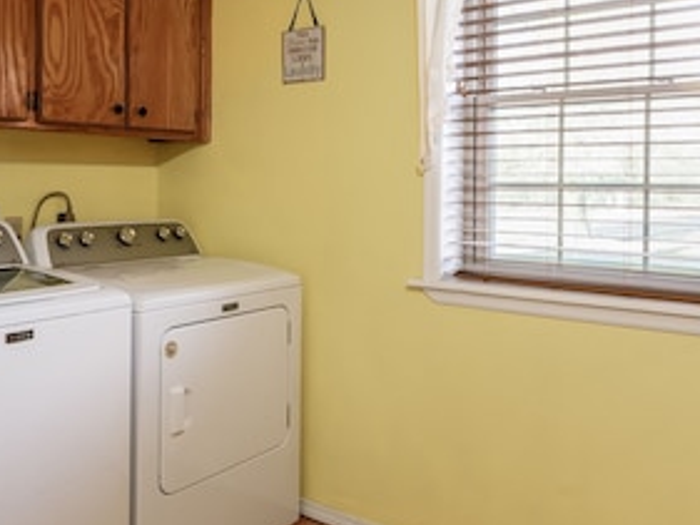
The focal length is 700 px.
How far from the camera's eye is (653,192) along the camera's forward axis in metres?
1.95

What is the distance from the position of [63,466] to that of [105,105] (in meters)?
1.20

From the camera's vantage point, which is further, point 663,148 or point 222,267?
point 222,267

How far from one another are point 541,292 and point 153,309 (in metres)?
1.12

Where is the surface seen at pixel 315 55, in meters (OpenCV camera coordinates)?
(-0.13, -0.74, 2.44)

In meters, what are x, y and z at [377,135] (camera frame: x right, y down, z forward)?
(0.09, -0.43, 2.34)

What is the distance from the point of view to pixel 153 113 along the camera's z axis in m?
2.55

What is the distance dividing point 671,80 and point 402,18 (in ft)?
2.73

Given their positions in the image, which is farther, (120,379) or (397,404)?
(397,404)

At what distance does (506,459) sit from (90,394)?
1231 mm

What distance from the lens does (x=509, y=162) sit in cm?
217

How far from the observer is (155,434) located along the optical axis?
204cm

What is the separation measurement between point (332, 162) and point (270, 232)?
388 mm

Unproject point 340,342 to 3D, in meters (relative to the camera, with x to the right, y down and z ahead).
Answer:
(-0.04, 0.27, 2.52)

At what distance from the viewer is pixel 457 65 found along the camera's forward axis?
218 cm

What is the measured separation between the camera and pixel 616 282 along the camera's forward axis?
2043 millimetres

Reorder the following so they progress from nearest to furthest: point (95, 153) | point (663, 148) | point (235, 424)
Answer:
1. point (663, 148)
2. point (235, 424)
3. point (95, 153)

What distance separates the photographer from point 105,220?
2.81 metres

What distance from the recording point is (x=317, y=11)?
2.42 m

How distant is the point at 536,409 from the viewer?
2.15 metres

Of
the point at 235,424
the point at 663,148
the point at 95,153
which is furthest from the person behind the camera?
the point at 95,153

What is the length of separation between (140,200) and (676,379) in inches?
82.7

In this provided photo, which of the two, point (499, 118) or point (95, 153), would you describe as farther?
point (95, 153)
